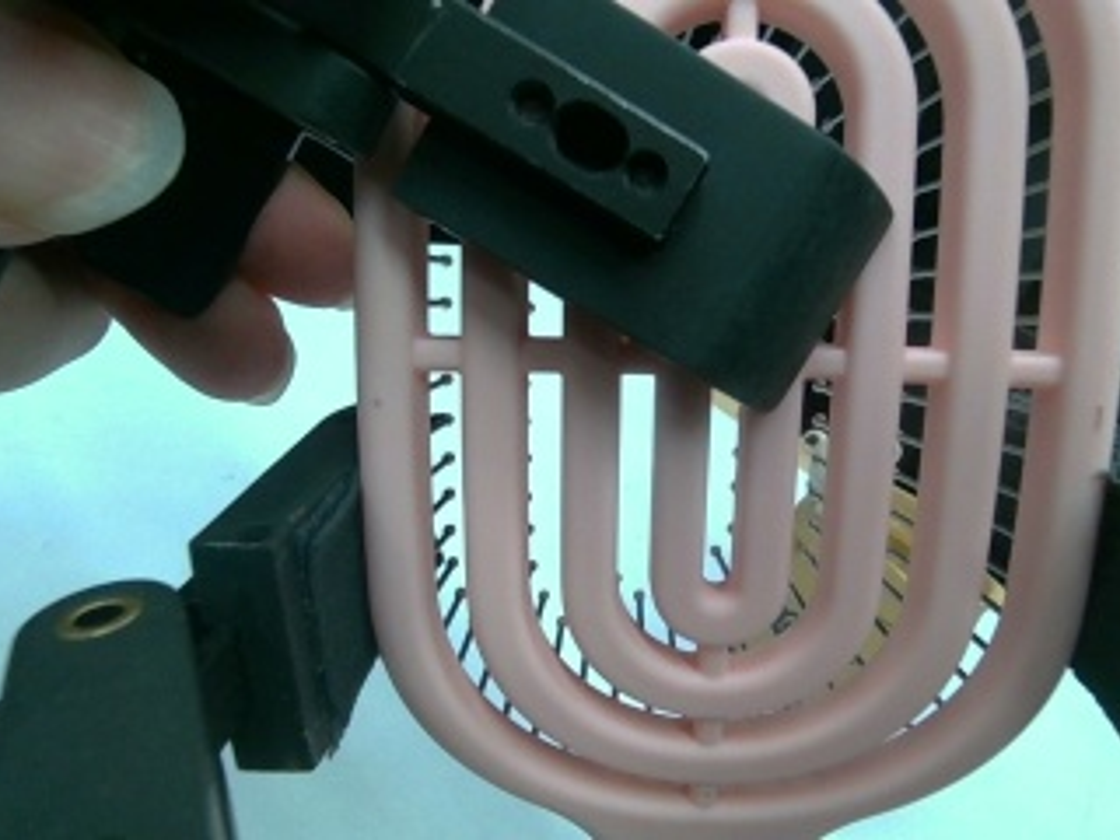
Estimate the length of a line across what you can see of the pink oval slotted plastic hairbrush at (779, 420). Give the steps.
True span ≈ 7.5 cm
Edges: (362, 420), (1114, 420)
Span in pixels = 1114 - 362 = 752 px
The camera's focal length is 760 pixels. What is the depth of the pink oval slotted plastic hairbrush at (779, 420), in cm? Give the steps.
Depth = focal length · true span / span in pixels = 760 · 7.5 / 752 = 7.6 cm
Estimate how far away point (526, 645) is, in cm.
8.2
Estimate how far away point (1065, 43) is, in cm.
7.0
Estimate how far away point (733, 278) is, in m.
0.068
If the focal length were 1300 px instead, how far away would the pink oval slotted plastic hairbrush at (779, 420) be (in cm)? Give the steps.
Depth = focal length · true span / span in pixels = 1300 · 7.5 / 752 = 13.0 cm
